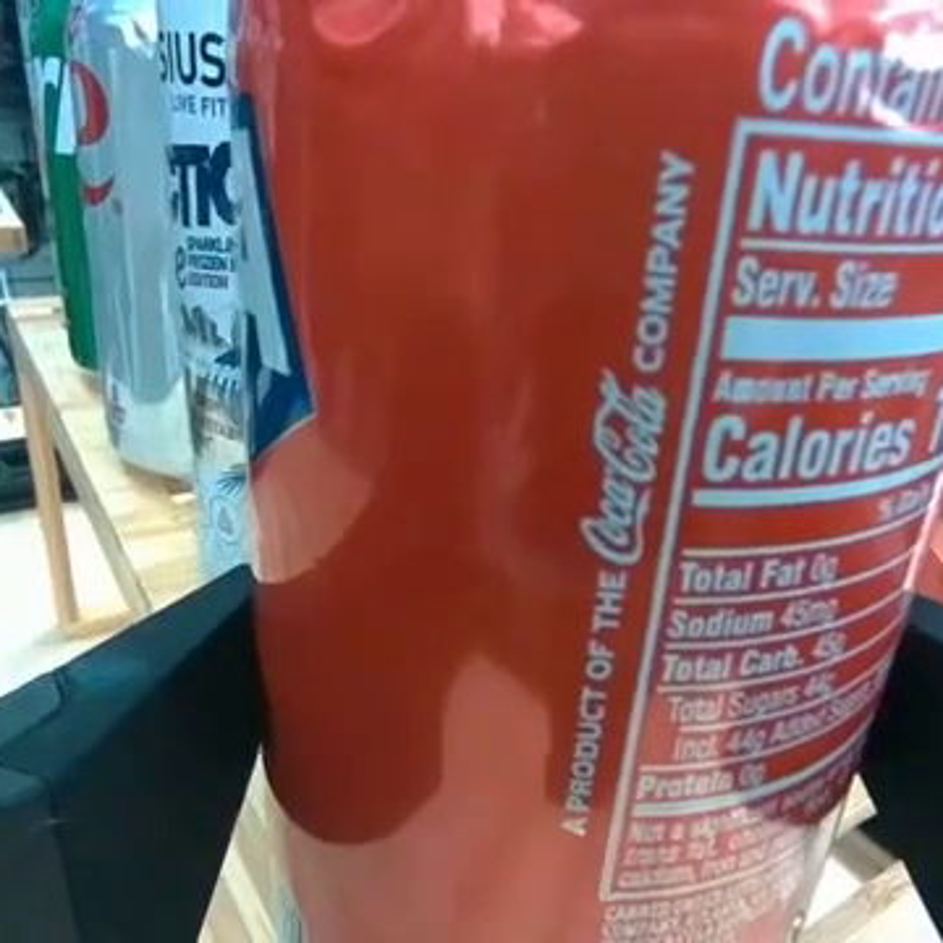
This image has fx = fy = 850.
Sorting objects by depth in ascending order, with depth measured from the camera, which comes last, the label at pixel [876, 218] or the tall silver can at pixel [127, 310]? the tall silver can
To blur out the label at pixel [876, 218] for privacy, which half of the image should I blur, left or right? right
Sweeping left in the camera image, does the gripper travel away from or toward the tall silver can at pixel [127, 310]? toward
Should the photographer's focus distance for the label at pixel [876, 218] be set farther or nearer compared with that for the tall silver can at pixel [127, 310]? nearer
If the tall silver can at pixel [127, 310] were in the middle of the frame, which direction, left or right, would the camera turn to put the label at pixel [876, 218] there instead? right
